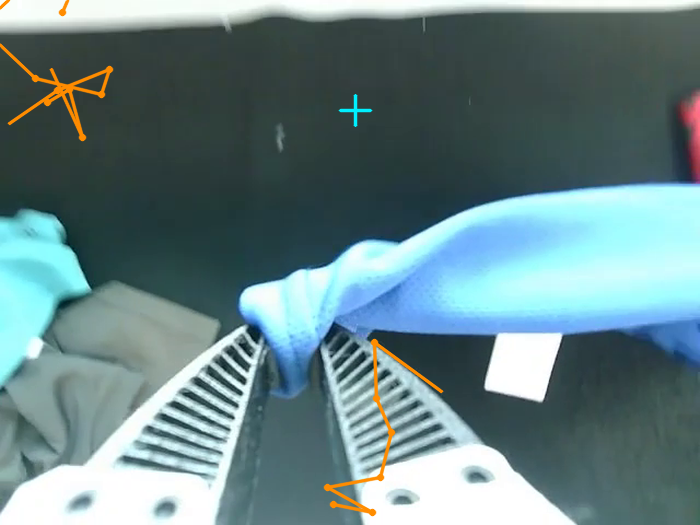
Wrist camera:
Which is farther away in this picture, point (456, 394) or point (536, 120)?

point (536, 120)

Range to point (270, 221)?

around 46 cm

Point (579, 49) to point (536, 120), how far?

around 10 cm

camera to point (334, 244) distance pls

around 44 cm

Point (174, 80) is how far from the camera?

around 50 cm

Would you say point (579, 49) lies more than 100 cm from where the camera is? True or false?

false

